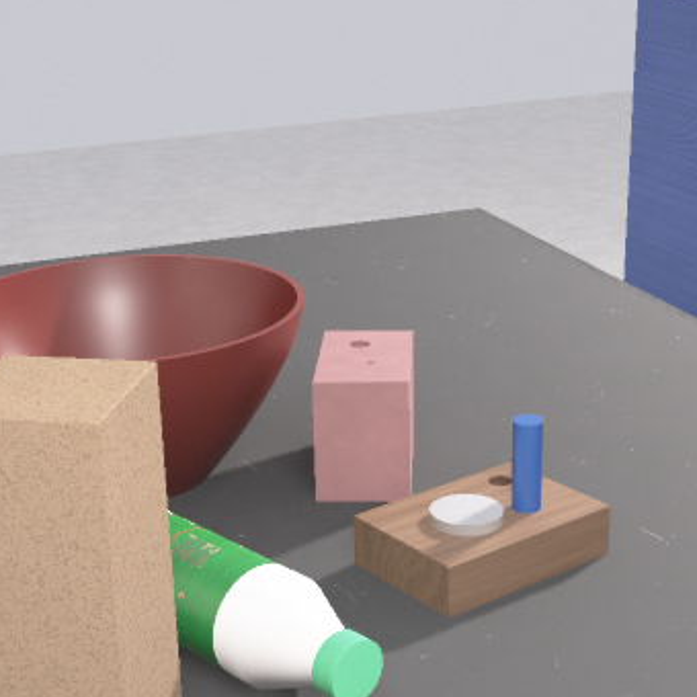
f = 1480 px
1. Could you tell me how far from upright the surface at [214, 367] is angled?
Approximately 14 degrees
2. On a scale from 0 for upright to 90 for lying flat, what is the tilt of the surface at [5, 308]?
Approximately 19 degrees
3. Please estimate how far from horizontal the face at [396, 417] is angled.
Approximately 90 degrees
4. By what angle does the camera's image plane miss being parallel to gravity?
Approximately 19 degrees
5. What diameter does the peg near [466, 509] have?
Approximately 0.038 meters
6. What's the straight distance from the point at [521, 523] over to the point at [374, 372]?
Approximately 0.137 meters
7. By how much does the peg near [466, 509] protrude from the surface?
Approximately 0.006 meters
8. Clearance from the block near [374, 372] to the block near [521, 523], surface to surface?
Approximately 0.041 meters
